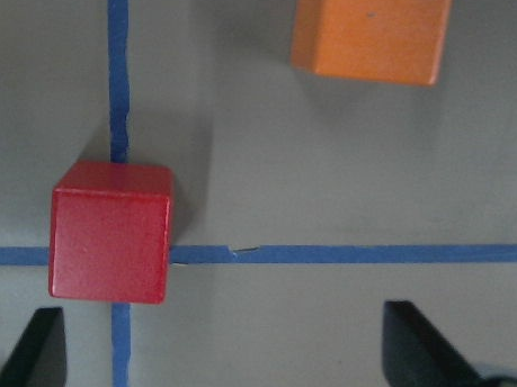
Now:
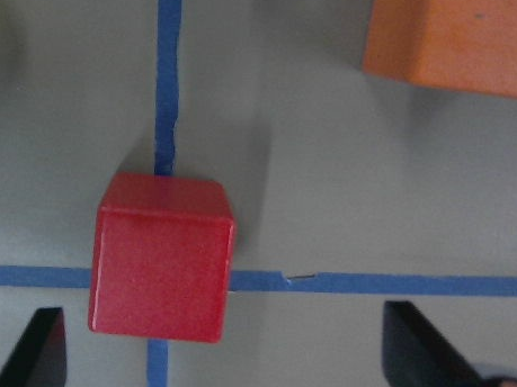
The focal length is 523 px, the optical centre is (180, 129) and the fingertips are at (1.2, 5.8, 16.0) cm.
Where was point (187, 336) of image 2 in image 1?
[134, 298]
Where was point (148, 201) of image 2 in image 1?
[96, 183]
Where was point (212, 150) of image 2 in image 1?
[161, 138]
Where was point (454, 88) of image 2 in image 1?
[352, 77]
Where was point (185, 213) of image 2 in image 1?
[127, 191]
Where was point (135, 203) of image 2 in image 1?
[85, 184]
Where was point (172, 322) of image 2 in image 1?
[120, 286]
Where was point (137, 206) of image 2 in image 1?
[87, 186]
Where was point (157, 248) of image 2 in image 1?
[104, 223]
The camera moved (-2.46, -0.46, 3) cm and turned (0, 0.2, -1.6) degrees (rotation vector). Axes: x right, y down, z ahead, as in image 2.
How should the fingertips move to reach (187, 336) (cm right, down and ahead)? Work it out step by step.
Same point in image 1: (134, 298)
Lens distortion: small
With the camera's turn undone = (134, 298) rotated by (0, -0.2, 1.6) degrees = (127, 297)
Shift in x = 127 - 187 = -60 px
Pixels from centre = 127 - 180 = -53 px
Depth = (focal length * move right - pixels from centre * move ahead) / shift = (523 * (-2.46) - (-53) * 3) / (-60) = (-1286.58 - (-159)) / (-60) = -1127.58 / (-60) = 18.8 cm
Right of the camera = (x - centre x) * depth / focal length = (187 - 180) * 18.8 / 523 = 0.3 cm
Down from the camera = (y - centre y) * depth / focal length = (336 - 129) * 18.8 / 523 = 7.4 cm
From the fingertips = (right, down, depth) - fingertips = (0.3, 7.4, 18.8) - (1.2, 5.8, 16.0) = (-0.9, 1.6, 2.8) cm
Is that point where the fingertips would close? no
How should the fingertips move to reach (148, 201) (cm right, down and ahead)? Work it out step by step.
Same point in image 1: (96, 183)
Lens distortion: small
With the camera's turn undone = (96, 183) rotated by (0, -0.2, 1.6) degrees = (93, 181)
Shift in x = 93 - 148 = -55 px
Pixels from centre = 93 - 180 = -87 px
Depth = (focal length * move right - pixels from centre * move ahead) / shift = (523 * (-2.46) - (-87) * 3) / (-55) = (-1286.58 - (-261)) / (-55) = -1025.58 / (-55) = 18.6 cm
Right of the camera = (x - centre x) * depth / focal length = (148 - 180) * 18.6 / 523 = -1.1 cm
Down from the camera = (y - centre y) * depth / focal length = (201 - 129) * 18.6 / 523 = 2.6 cm
From the fingertips = (right, down, depth) - fingertips = (-1.1, 2.6, 18.6) - (1.2, 5.8, 16.0) = (-2.3, -3.2, 2.6) cm
Is that point where the fingertips would close? no
